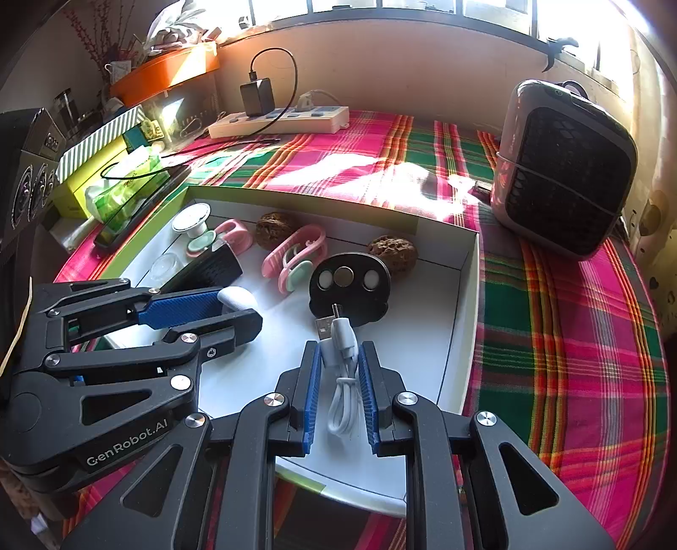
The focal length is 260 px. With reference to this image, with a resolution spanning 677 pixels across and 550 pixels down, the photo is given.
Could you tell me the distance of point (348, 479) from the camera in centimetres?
9.5

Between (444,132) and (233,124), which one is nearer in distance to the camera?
(444,132)

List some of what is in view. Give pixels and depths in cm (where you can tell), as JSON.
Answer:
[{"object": "power strip", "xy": [283, 122], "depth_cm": 33.3}, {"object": "heater", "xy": [567, 169]}, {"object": "coiled white USB cable", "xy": [341, 339]}, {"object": "black round disc", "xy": [349, 281], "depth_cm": 13.3}]

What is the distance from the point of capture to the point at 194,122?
43.7 centimetres

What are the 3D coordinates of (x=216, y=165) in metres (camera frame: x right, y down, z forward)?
(-0.163, -0.160, 0.300)

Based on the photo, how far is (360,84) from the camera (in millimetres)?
383

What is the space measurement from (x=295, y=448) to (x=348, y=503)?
2.8 cm

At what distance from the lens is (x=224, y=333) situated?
0.366 ft

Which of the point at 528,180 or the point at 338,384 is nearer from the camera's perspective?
the point at 338,384

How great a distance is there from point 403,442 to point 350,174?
0.238 m

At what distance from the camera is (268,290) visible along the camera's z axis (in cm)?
16.2

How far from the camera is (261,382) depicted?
0.415 ft

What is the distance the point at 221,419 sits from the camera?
0.230 ft

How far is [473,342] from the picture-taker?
94 millimetres

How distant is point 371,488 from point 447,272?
134mm

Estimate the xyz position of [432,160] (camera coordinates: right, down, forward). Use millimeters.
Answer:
(112, -144, 265)

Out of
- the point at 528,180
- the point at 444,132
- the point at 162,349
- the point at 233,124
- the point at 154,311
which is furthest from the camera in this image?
the point at 233,124

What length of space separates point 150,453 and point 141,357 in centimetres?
3.8
